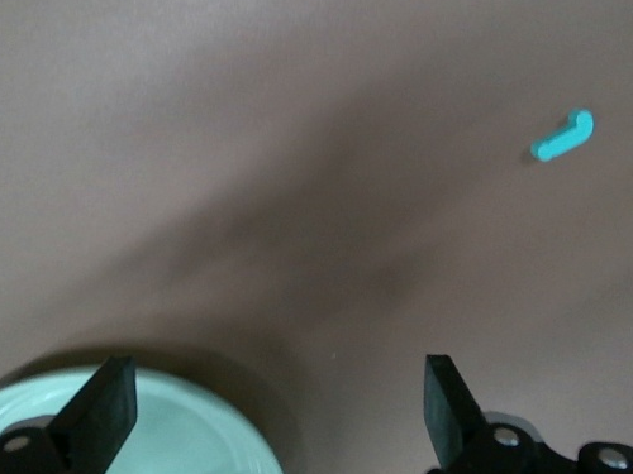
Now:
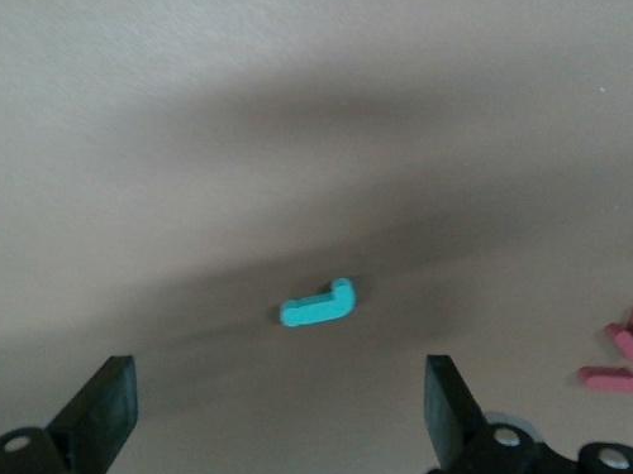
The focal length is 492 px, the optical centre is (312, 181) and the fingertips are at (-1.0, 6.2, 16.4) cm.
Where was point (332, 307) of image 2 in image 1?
[576, 134]
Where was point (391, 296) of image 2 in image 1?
[619, 112]
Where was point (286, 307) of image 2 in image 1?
[536, 146]
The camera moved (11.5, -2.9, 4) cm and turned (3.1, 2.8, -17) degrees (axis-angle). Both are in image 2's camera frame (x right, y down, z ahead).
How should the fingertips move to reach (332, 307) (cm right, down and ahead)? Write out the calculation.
Match in image 1: (576, 134)
Lens distortion: small
With the camera's turn undone = (576, 134) rotated by (-3.1, -2.8, 17) degrees = (544, 235)
Shift in x = 544 − 332 = 212 px
Pixels from centre = 544 − 312 = 232 px
Depth = (focal length × move right − pixels from centre × move ahead) / shift = (492 × 11.5 − 232 × 4) / 212 = (5658 − 928) / 212 = 4730 / 212 = 22.3 cm
Right of the camera = (x − centre x) × depth / focal length = (332 − 312) × 22.3 / 492 = 0.9 cm
Down from the camera = (y − centre y) × depth / focal length = (307 − 181) × 22.3 / 492 = 5.7 cm
From the fingertips = (right, down, depth) − fingertips = (0.9, 5.7, 22.3) − (-1.0, 6.2, 16.4) = (1.9, -0.5, 5.9) cm
Between the fingers? no
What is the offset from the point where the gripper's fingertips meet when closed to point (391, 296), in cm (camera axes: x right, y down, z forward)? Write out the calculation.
Match in image 1: (619, 112)
Lens distortion: small
With the camera's turn undone = (619, 112) rotated by (-3.1, -2.8, 17) degrees = (589, 226)
Shift in x = 589 − 391 = 198 px
Pixels from centre = 589 − 312 = 277 px
Depth = (focal length × move right − pixels from centre × move ahead) / shift = (492 × 11.5 − 277 × 4) / 198 = (5658 − 1108) / 198 = 4550 / 198 = 23.0 cm
Right of the camera = (x − centre x) × depth / focal length = (391 − 312) × 23.0 / 492 = 3.7 cm
Down from the camera = (y − centre y) × depth / focal length = (296 − 181) × 23.0 / 492 = 5.4 cm
From the fingertips = (right, down, depth) − fingertips = (3.7, 5.4, 23.0) − (-1.0, 6.2, 16.4) = (4.7, -0.8, 6.6) cm
Between the fingers? no
